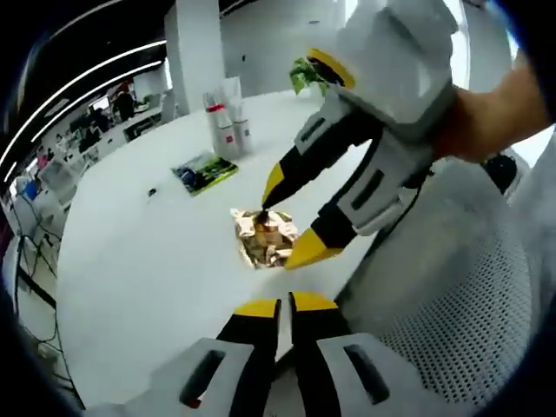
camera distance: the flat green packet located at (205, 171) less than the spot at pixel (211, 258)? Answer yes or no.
No
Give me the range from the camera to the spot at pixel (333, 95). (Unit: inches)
It's 4.6 inches away.
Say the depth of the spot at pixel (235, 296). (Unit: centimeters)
Its depth is about 18.2 centimeters.
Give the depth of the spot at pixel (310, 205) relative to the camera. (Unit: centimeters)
About 28.7 centimeters.
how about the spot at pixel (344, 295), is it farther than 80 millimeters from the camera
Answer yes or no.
Yes
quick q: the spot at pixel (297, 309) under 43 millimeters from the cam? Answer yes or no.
No
